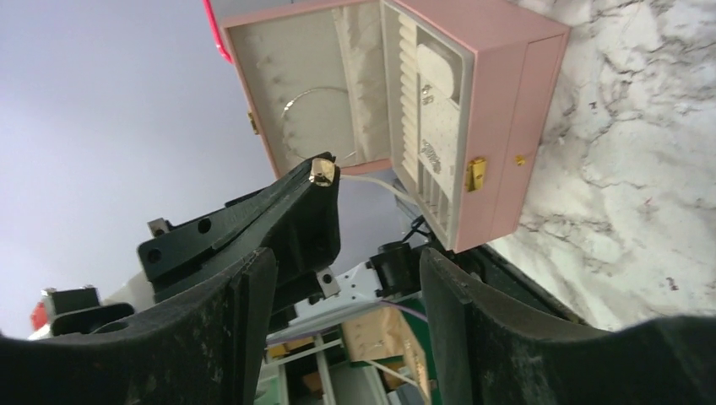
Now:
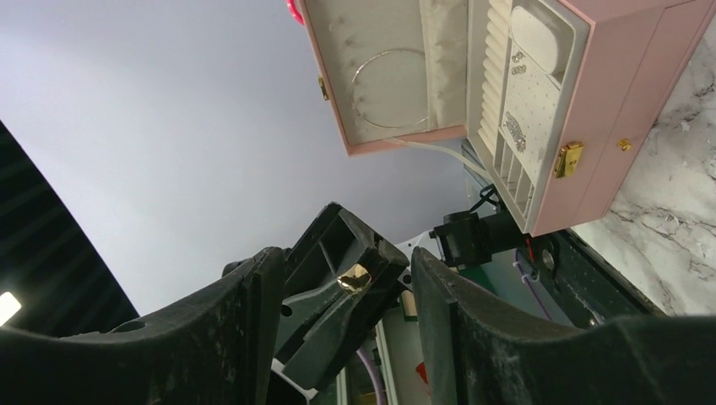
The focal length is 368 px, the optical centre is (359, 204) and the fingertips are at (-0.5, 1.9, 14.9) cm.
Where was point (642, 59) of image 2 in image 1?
[519, 84]
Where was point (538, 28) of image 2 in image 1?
[436, 60]
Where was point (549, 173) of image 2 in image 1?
[461, 187]
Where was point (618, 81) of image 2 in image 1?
[504, 102]
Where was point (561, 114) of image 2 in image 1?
[463, 132]
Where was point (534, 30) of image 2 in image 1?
[434, 62]
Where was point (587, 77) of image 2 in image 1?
[478, 98]
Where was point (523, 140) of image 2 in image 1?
[437, 162]
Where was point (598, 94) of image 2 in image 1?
[490, 114]
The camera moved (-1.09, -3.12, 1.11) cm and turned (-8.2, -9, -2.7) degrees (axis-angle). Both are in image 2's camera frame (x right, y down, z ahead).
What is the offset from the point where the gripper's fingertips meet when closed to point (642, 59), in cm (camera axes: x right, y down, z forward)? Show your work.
Same point in image 1: (519, 84)
Lens distortion: small
Without the rotation = (519, 84) rotated by (8.2, 9, 2.7) degrees = (615, 18)
Shift in y = 18 − 59 = -41 px
Pixels from centre = 18 − 204 = -186 px
Depth = (focal length × move down − pixels from centre × move ahead) / shift = (368 × (-3.12) − (-186) × 1.11) / (-41) = (-1148.16 − (-206.46)) / (-41) = -941.7 / (-41) = 23.0 cm
Right of the camera ≈ 17.9 cm
Down from the camera ≈ -9.2 cm
From the fingertips = (right, down, depth) − fingertips = (17.9, -9.2, 23.0) − (-0.5, 1.9, 14.9) = (18.4, -11.1, 8.1) cm
Would the fingertips close on that exact spot? no
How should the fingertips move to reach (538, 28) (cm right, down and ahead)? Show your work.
Same point in image 1: (436, 60)
Lens distortion: small
Without the rotation = (436, 60) rotated by (8.2, 9, 2.7) degrees = (516, -8)
Shift in y = -8 − 28 = -36 px
Pixels from centre = -8 − 204 = -212 px
Depth = (focal length × move down − pixels from centre × move ahead) / shift = (368 × (-3.12) − (-212) × 1.11) / (-36) = (-1148.16 − (-235.32)) / (-36) = -912.84 / (-36) = 25.4 cm
Right of the camera ≈ 12.5 cm
Down from the camera ≈ -12.4 cm
From the fingertips = (right, down, depth) − fingertips = (12.5, -12.4, 25.4) − (-0.5, 1.9, 14.9) = (13.0, -14.3, 10.5) cm
Would the fingertips close on that exact spot? no
